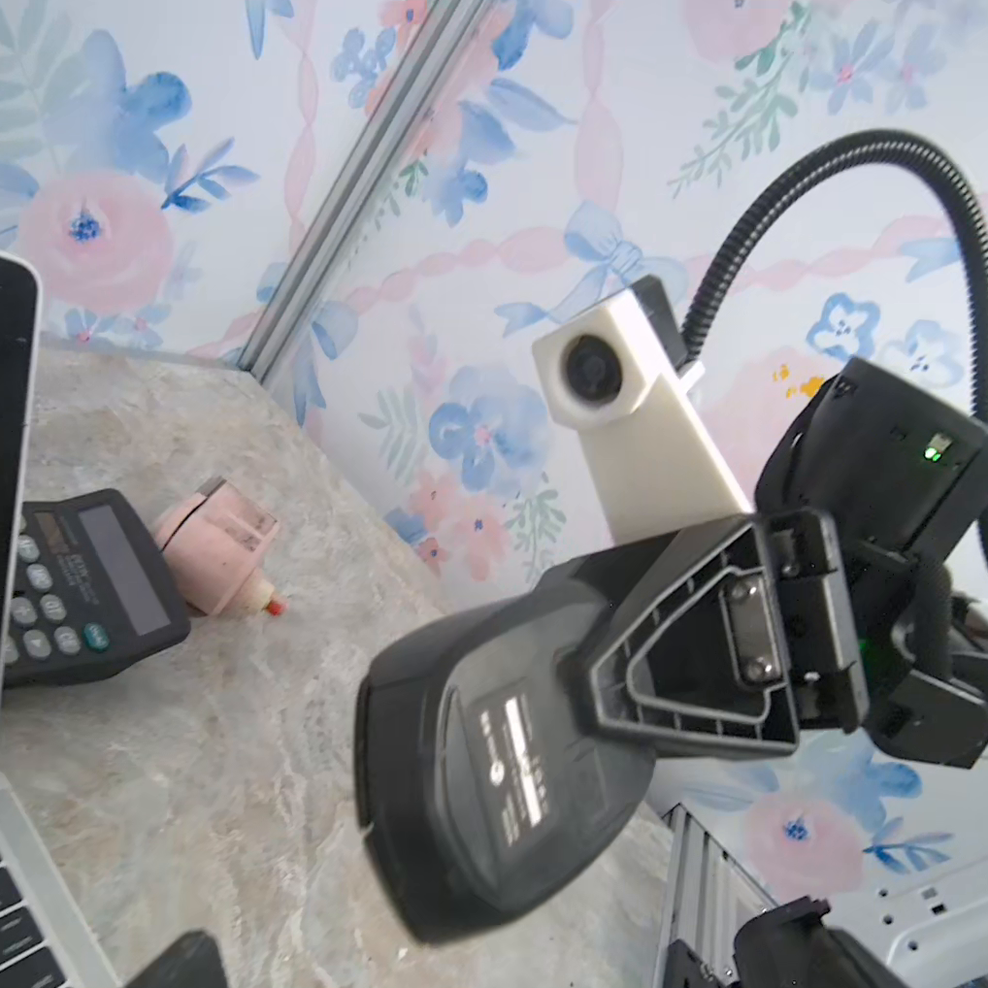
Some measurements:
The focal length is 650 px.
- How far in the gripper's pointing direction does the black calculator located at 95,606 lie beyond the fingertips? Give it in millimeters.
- 268 millimeters
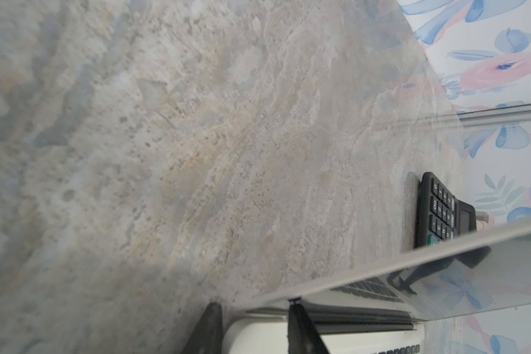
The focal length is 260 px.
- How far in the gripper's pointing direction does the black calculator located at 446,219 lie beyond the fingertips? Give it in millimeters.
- 210 millimeters
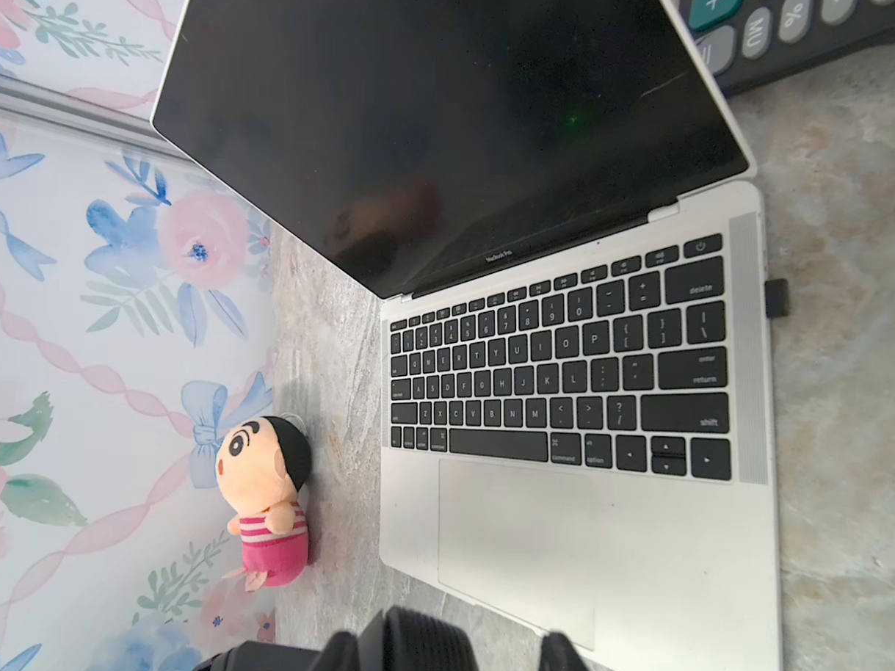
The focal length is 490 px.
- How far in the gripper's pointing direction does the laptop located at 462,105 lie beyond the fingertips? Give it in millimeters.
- 194 millimeters
